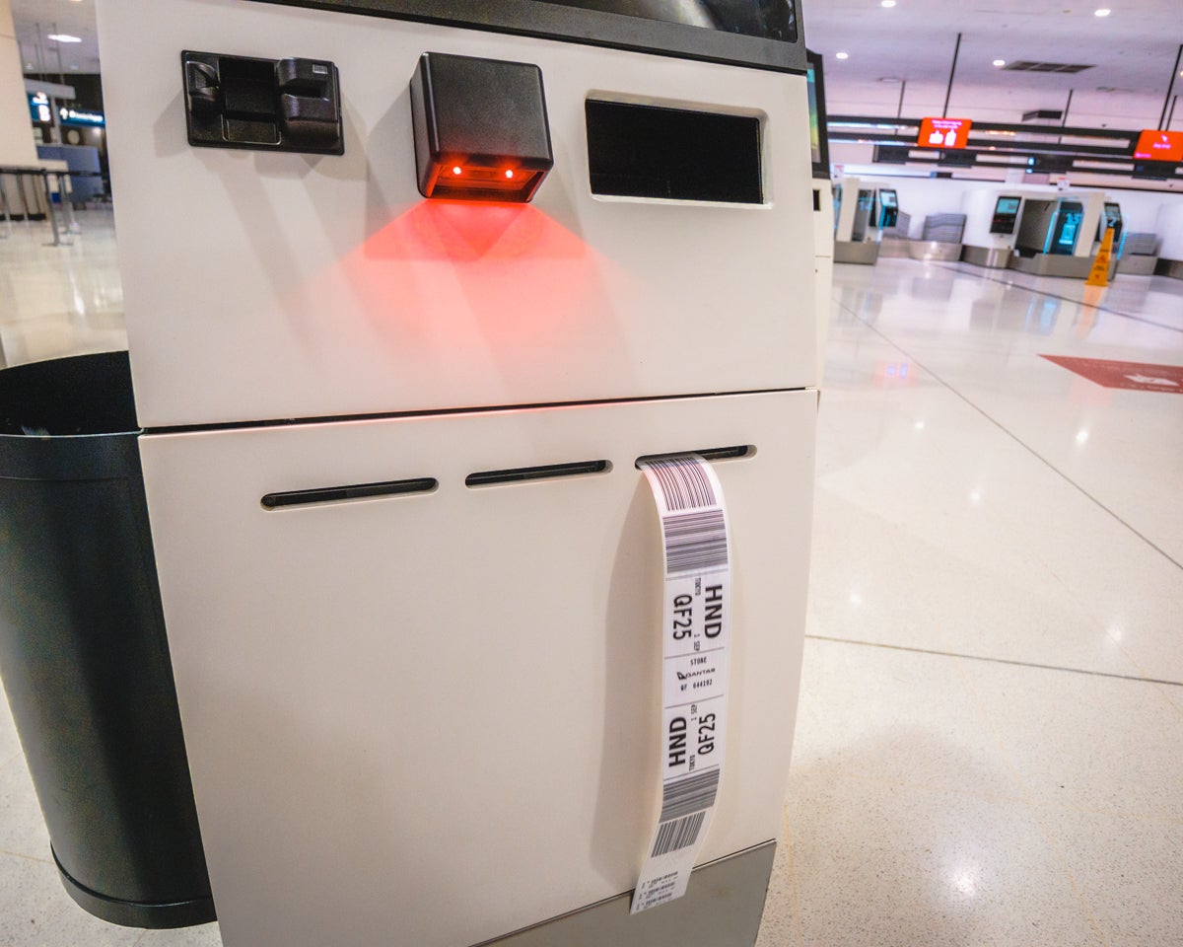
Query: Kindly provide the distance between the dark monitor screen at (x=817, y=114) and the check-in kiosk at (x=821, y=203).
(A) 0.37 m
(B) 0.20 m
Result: (B)
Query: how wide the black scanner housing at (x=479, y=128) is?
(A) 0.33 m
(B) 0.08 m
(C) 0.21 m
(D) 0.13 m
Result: (B)
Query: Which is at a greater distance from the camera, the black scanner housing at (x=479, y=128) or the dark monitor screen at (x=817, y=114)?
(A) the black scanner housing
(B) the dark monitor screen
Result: (B)
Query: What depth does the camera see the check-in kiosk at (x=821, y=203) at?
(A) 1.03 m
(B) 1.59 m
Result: (B)
